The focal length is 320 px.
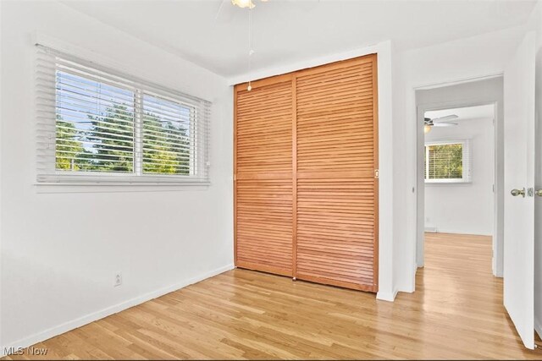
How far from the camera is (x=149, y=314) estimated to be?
7.93 ft

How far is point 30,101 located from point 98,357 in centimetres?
160

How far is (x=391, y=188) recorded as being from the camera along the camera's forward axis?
8.77 feet

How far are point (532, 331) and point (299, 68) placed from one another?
2.66 m

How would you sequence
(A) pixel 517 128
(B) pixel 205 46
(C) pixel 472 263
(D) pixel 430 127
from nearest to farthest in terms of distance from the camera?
(A) pixel 517 128, (B) pixel 205 46, (C) pixel 472 263, (D) pixel 430 127

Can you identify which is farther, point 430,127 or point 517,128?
point 430,127

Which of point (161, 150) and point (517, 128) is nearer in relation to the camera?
point (517, 128)

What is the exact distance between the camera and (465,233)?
19.6 feet

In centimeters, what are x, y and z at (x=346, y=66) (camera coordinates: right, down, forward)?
(69, -105, 291)

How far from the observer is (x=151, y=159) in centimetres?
279

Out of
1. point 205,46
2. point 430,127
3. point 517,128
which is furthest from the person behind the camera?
point 430,127

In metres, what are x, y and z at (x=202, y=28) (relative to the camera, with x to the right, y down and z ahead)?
(-0.52, -1.17, 2.44)

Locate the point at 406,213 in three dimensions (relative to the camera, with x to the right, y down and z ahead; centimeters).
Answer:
(122, 30, 287)

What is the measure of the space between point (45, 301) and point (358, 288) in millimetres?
2379

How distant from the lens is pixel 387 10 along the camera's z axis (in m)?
2.19

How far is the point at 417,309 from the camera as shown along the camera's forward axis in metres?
2.45

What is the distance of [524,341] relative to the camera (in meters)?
1.88

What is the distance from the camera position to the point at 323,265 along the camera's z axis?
9.98 ft

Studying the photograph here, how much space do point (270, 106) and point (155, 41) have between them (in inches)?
49.4

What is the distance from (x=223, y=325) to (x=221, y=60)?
2.35 metres

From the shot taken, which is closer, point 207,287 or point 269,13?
point 269,13

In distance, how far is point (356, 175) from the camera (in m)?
2.86

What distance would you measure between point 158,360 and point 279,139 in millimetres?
2220
